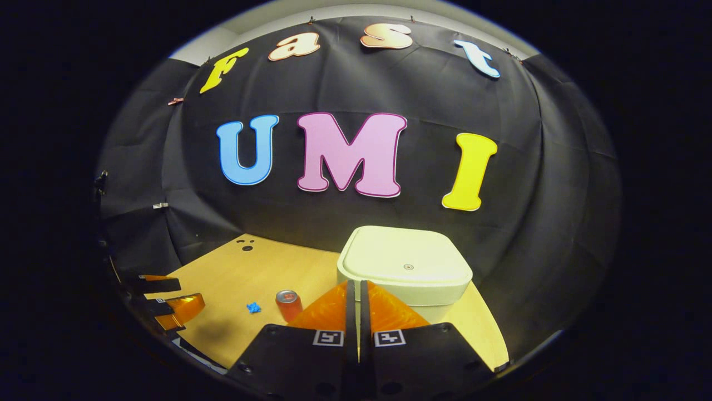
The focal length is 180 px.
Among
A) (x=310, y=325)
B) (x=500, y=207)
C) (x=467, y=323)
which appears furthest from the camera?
(x=500, y=207)

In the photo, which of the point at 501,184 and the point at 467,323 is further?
the point at 501,184

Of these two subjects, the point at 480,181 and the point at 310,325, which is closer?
the point at 310,325

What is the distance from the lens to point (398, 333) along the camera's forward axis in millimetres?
65

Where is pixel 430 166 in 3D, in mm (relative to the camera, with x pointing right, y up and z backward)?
(234, 140, -512)

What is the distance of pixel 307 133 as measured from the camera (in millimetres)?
527

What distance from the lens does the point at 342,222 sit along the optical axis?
2.159 ft

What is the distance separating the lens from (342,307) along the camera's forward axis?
9.9 centimetres

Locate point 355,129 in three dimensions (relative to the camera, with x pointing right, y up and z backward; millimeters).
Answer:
(-3, 268, -503)

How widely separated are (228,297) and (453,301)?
60.8 centimetres

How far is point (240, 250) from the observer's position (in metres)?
0.701

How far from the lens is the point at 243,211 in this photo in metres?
0.719

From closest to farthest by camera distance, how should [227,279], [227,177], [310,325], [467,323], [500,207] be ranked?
[310,325]
[467,323]
[227,279]
[500,207]
[227,177]

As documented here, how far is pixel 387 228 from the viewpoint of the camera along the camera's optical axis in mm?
367

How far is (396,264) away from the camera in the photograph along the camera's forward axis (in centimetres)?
22.4

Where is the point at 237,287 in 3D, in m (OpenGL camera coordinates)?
(-0.407, -0.317, -0.450)

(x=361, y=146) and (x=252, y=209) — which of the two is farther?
(x=252, y=209)

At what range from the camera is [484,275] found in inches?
25.33

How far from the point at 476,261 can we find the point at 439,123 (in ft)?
2.155

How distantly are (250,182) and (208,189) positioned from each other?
0.330 meters

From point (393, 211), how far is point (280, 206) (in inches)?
17.29

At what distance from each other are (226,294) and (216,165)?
24.28 inches

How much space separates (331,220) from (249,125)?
1.760 ft
